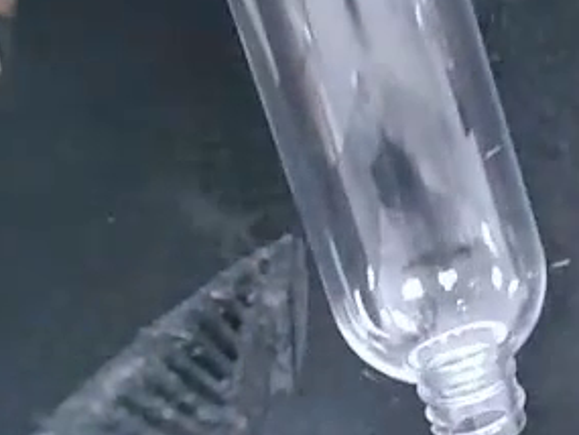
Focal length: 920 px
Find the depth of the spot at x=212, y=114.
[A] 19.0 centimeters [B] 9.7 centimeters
[A]
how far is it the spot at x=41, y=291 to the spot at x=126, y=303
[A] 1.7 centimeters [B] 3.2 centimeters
[A]
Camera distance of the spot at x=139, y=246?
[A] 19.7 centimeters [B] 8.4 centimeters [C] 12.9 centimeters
[A]
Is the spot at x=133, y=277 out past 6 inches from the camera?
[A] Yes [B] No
[A]
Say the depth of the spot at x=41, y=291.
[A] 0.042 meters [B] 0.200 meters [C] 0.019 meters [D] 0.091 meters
[B]
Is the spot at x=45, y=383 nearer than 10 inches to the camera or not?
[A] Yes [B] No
[A]
